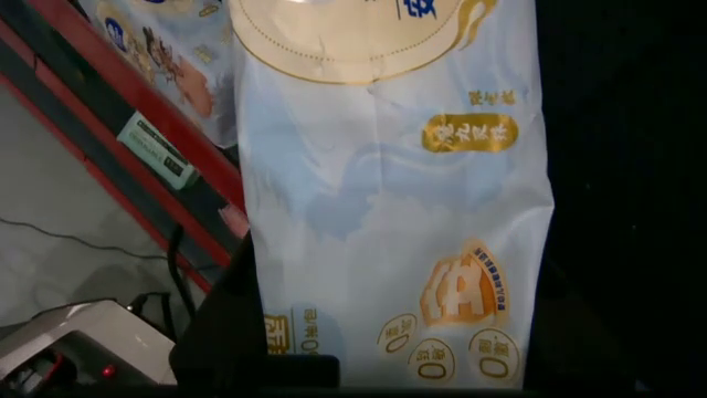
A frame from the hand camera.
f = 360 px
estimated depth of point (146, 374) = 0.870m
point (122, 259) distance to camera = 1.141m
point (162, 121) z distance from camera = 0.396m
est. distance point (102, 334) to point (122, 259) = 0.314m
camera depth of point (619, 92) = 0.390m
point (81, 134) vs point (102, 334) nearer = point (102, 334)
